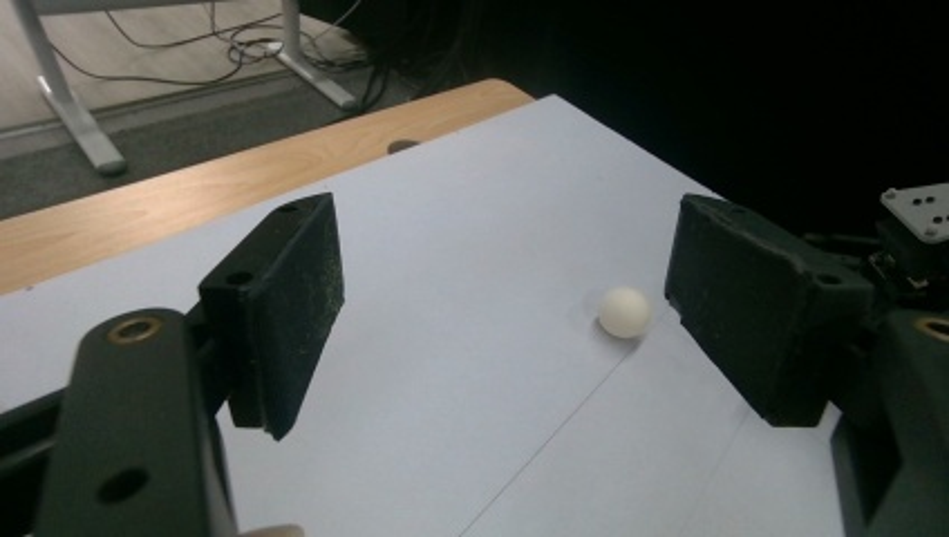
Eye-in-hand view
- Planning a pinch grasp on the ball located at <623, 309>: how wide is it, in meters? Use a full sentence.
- The ball located at <623, 309> is approximately 0.043 meters in width.
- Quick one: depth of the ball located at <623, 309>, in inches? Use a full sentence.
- The distance between the lens and the ball located at <623, 309> is 15.1 inches.
